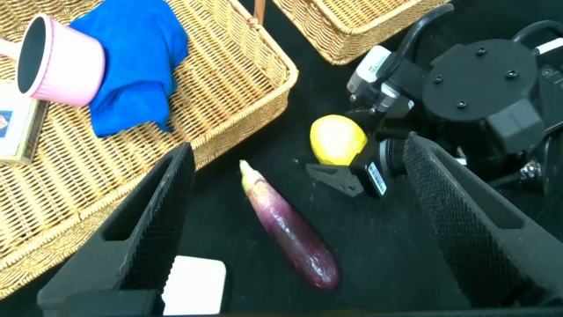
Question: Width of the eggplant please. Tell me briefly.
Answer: Looks like 3.8 cm.

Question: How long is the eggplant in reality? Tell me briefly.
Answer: Around 17.0 cm long.

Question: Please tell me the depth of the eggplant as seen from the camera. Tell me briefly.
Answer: Estimated at 29.9 cm.

